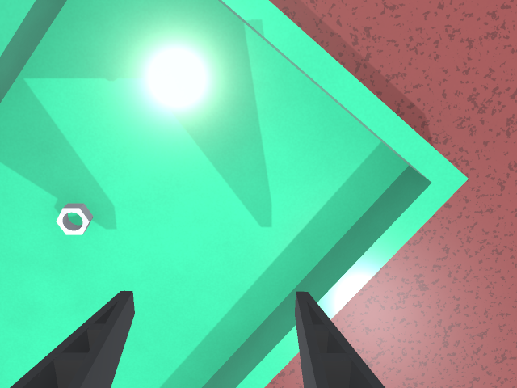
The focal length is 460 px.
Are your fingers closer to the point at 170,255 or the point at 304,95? the point at 170,255
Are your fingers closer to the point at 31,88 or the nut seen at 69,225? the nut seen at 69,225
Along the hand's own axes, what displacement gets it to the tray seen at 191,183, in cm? left 0.9cm, up 2.9cm and forward 2.8cm
